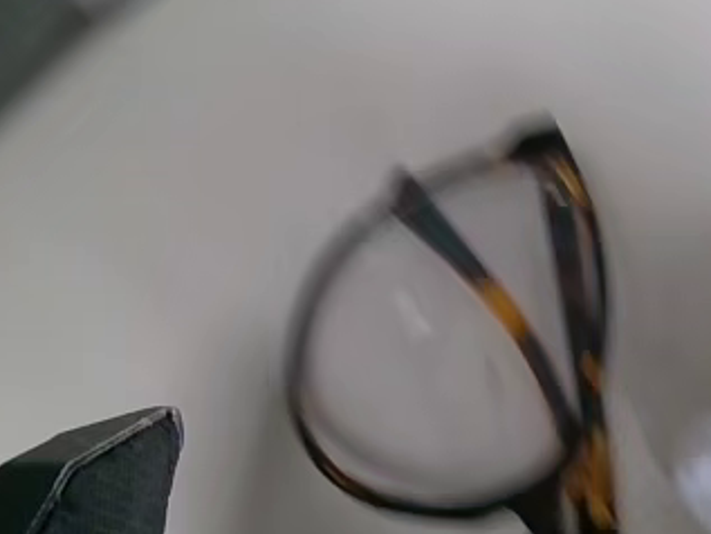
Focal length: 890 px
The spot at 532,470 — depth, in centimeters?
13 centimeters.
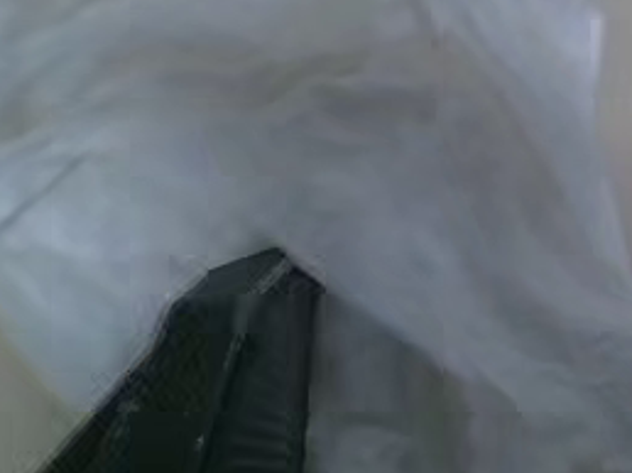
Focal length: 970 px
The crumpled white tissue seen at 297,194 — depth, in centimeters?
9 centimeters.
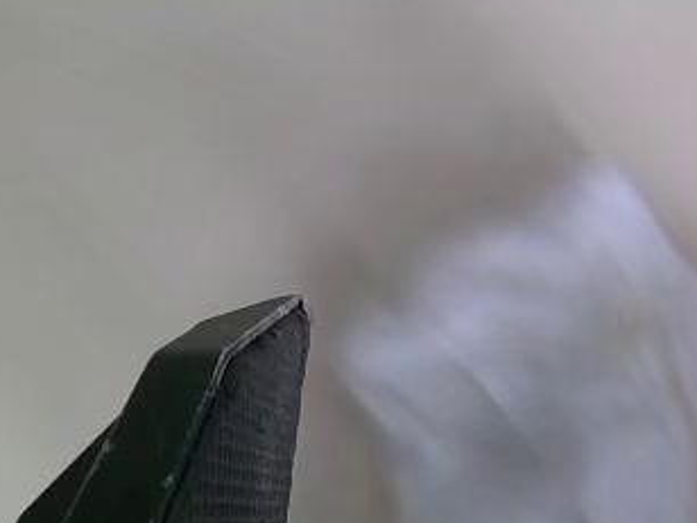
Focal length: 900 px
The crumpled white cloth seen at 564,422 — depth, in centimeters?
15 centimeters.
